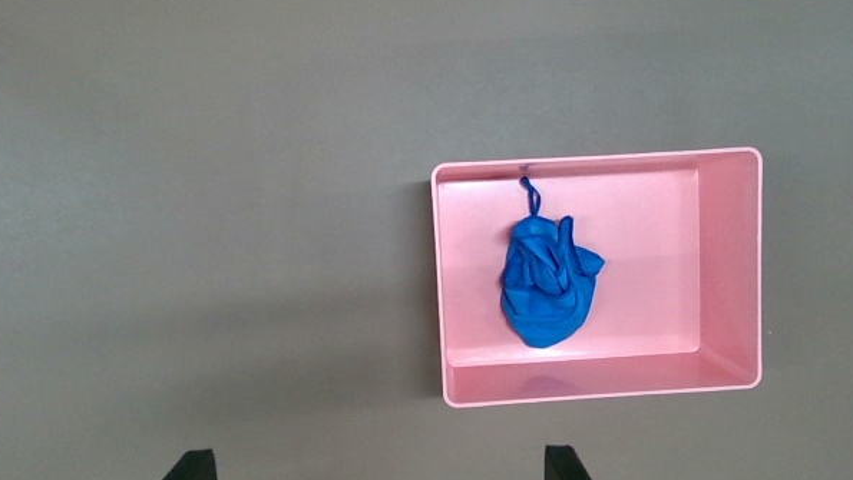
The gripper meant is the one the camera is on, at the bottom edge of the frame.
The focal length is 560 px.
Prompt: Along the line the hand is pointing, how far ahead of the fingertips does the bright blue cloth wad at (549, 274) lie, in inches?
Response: Something like 16.6 in.

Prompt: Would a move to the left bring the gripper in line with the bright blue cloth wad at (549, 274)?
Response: No.

